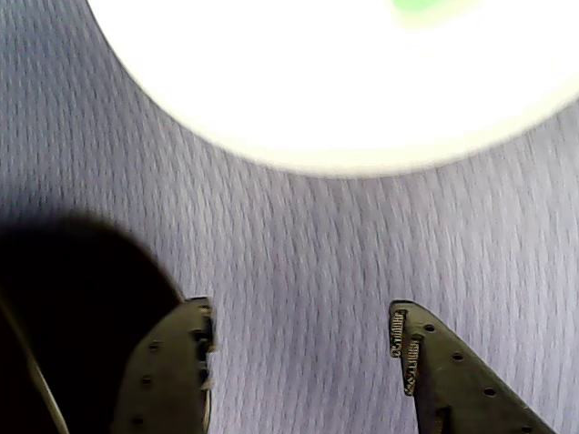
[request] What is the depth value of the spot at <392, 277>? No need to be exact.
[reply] 183 millimetres.
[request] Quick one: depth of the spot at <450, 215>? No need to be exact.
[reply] 170 millimetres.
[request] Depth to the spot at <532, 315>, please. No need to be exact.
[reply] 162 millimetres.
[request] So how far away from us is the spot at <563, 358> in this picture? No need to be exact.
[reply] 158 millimetres.
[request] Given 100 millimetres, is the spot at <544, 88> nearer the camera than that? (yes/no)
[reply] No.
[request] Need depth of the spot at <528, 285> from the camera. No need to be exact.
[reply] 161 millimetres.
